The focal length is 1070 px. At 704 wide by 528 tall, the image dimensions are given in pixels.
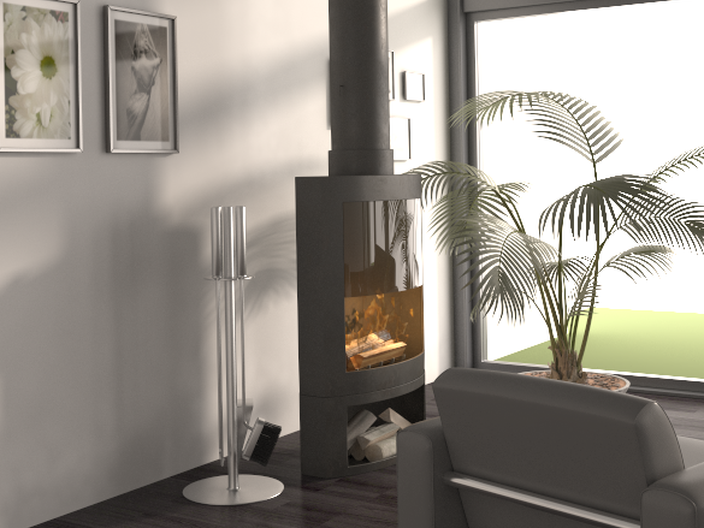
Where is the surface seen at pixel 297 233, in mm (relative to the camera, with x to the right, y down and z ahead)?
(-225, -126, 4430)

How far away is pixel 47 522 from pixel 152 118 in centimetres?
160

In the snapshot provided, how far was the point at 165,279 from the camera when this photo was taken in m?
4.46

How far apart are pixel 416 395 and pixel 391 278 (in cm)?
80

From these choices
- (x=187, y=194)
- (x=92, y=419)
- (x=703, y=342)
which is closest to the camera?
(x=92, y=419)

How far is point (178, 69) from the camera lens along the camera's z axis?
447cm

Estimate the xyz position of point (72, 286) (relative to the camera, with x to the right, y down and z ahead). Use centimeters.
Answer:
(-105, 8, 404)

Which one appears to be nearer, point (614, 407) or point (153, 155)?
point (614, 407)

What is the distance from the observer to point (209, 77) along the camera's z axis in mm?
4641

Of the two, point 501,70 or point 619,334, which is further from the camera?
point 619,334

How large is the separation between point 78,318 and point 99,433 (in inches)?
18.3

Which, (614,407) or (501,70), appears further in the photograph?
(501,70)

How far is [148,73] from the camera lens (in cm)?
430

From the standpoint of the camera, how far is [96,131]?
410 centimetres

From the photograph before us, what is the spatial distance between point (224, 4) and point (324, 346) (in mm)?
1596

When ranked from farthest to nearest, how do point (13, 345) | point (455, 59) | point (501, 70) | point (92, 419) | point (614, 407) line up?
1. point (501, 70)
2. point (455, 59)
3. point (92, 419)
4. point (13, 345)
5. point (614, 407)

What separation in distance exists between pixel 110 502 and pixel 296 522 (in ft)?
2.58

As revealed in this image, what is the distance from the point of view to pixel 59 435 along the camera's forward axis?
13.2 ft

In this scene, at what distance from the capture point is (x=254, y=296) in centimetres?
496

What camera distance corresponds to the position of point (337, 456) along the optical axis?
4462mm

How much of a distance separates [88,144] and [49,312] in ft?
2.13

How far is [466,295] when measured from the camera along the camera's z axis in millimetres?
6542

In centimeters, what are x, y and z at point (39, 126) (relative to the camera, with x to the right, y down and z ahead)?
(-114, -50, 384)
